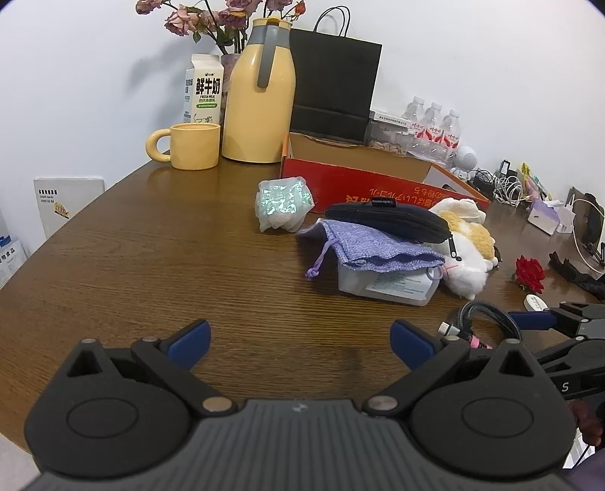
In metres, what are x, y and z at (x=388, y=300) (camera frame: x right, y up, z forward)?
(0.075, -0.041, 0.232)

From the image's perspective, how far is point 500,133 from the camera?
0.726m

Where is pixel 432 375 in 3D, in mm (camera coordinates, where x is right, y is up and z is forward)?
(38, -36, 70)

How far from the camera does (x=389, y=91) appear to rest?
684mm

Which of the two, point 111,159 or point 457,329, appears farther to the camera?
point 111,159

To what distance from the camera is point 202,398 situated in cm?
6.1

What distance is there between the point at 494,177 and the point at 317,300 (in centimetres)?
82.7

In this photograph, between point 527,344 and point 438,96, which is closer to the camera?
point 527,344

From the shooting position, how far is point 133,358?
8.0 cm

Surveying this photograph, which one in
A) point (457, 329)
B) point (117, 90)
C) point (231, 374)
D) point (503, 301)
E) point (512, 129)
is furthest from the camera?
point (512, 129)

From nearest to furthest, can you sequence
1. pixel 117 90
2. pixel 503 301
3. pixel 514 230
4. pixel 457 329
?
1. pixel 457 329
2. pixel 503 301
3. pixel 514 230
4. pixel 117 90

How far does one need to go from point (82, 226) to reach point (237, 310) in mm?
238

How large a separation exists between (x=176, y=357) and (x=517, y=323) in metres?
0.290

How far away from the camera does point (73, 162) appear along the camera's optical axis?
73.0 centimetres

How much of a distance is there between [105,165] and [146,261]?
31.07 inches

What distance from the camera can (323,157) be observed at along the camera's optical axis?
549 millimetres

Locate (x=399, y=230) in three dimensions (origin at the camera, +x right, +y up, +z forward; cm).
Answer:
(8.6, 1.9, 23.7)

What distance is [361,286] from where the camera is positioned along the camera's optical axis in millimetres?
225

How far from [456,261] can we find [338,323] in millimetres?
135

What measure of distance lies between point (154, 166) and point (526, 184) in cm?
112.0

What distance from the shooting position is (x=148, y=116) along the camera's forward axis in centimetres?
68.7

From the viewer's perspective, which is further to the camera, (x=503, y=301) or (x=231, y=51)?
(x=231, y=51)

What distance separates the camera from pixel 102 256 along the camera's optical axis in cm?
22.8
